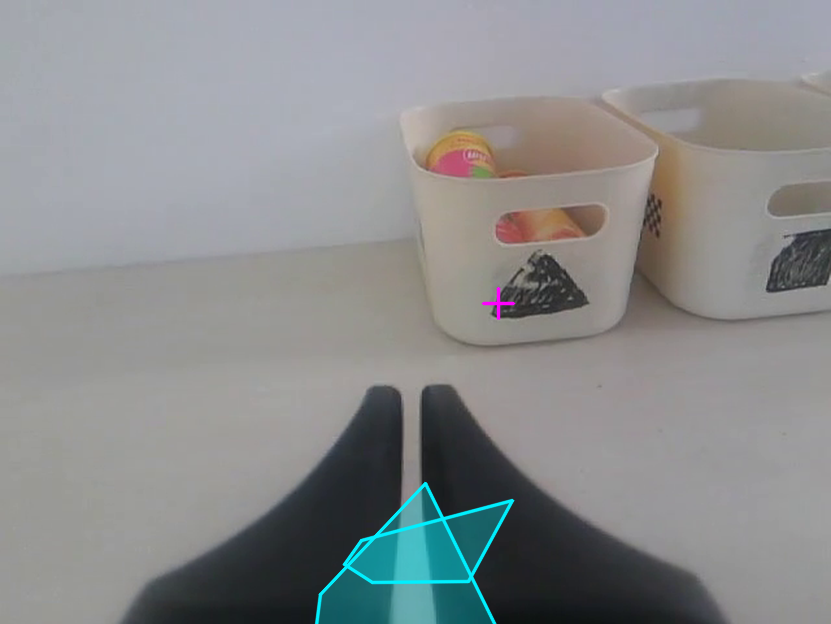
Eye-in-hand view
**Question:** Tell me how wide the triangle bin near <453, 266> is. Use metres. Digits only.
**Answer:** 0.161

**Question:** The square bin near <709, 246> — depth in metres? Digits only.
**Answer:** 0.481

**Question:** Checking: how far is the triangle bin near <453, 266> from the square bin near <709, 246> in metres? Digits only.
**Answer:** 0.193

